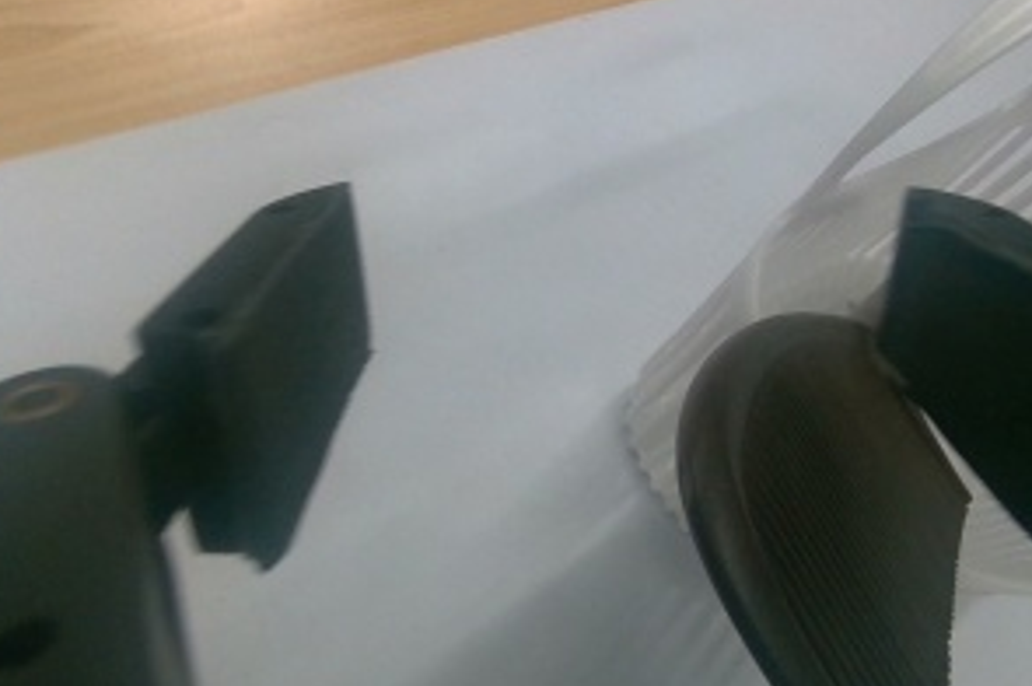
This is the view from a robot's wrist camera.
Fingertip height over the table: 11.6cm
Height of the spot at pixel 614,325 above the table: 0.0cm
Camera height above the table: 20.7cm
